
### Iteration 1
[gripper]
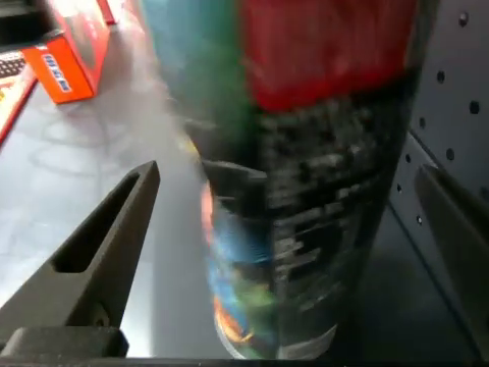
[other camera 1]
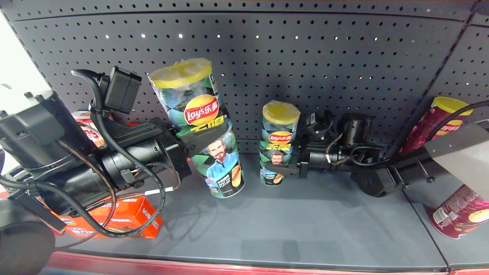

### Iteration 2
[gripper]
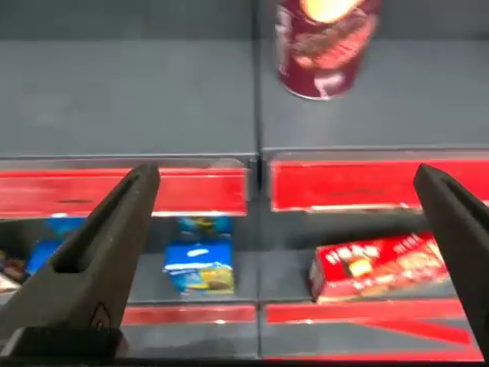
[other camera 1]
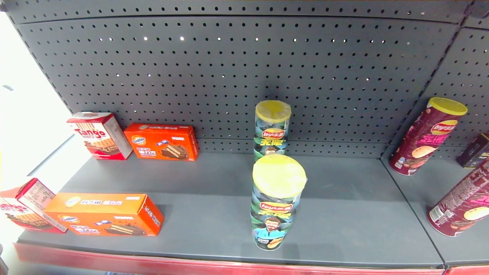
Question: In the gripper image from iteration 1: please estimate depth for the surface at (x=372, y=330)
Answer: Roughly 7.0 inches

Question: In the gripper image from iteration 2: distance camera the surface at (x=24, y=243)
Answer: Roughly 26.3 inches

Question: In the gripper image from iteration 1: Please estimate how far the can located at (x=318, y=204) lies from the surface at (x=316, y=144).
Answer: Roughly 0.7 inches

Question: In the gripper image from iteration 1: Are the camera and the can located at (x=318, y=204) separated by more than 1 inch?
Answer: Yes

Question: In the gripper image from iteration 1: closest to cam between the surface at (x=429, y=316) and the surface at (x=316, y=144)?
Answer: The surface at (x=316, y=144)

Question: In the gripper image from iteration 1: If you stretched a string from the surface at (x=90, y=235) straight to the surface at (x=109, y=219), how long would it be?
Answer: Roughly 0.3 inches

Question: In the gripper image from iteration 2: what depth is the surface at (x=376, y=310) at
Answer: Roughly 23.8 inches

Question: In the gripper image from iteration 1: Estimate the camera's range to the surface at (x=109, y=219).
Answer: Roughly 3.7 inches

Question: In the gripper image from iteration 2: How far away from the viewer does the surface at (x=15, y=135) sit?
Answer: Roughly 10.5 inches

